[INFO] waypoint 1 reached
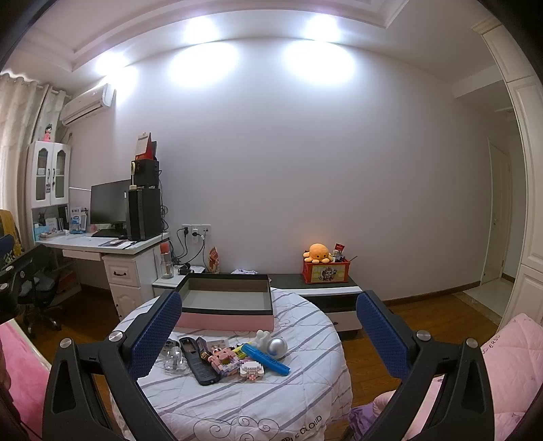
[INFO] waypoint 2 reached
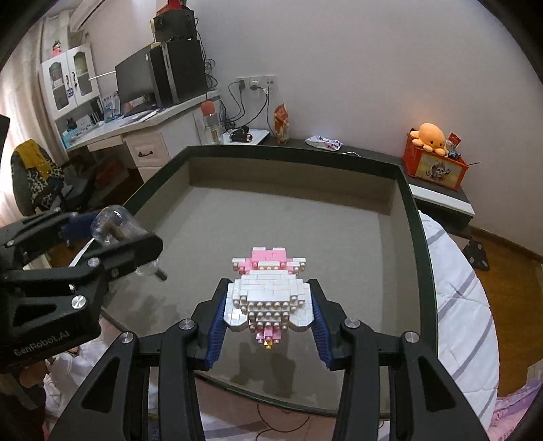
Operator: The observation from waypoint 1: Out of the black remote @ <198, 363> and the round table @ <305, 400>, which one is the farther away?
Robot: The black remote
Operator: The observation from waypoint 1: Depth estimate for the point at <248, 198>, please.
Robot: 1.58m
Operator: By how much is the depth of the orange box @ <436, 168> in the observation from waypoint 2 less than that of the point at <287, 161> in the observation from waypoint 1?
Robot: 0.81m
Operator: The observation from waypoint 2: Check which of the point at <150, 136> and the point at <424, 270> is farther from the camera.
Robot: The point at <150, 136>
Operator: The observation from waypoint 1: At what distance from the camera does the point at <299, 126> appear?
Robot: 1.48m
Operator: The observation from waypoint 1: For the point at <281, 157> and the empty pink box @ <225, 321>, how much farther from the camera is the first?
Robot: 1.06m
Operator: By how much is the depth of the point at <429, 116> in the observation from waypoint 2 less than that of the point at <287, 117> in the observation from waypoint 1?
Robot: 0.75m
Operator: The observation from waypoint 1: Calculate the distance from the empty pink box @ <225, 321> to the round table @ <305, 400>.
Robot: 0.27m
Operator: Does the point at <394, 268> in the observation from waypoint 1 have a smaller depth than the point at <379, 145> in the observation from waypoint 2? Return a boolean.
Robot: False
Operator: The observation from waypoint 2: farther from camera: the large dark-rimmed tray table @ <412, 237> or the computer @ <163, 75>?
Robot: The computer
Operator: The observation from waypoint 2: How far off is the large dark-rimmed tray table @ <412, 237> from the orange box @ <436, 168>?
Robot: 0.95m
